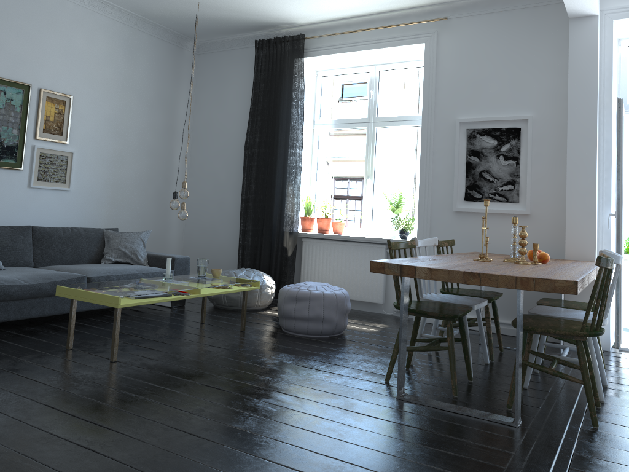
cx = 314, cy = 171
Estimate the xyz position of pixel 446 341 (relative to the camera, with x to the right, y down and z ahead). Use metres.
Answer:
(0.81, 1.05, 3.33)

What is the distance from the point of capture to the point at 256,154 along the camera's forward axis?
624 centimetres

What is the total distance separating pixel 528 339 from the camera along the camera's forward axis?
3.07 metres

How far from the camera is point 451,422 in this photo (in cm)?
257

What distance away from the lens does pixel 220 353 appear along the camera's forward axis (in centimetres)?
360

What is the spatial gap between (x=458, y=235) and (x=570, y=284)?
2701 mm

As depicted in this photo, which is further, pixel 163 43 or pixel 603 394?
pixel 163 43

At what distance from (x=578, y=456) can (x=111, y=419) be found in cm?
199

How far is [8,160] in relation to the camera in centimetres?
498

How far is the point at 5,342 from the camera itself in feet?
11.7

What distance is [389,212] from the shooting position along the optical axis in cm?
601

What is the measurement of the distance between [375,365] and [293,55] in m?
3.74

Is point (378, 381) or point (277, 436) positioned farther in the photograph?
point (378, 381)

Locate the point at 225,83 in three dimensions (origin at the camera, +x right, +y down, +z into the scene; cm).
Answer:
(-112, -111, 681)

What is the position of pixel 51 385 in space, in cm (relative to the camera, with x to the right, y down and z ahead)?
(-134, 109, 276)

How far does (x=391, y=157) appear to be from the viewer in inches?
239

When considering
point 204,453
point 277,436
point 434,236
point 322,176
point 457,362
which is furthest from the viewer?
point 322,176

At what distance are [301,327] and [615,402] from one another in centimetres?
217

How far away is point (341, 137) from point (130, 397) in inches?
167

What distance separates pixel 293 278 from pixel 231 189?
1.41 metres

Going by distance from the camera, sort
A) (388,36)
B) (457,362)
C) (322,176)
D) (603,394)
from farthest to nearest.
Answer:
(322,176) > (388,36) > (457,362) > (603,394)

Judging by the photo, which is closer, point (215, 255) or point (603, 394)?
point (603, 394)

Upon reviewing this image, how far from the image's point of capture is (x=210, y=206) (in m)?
6.72
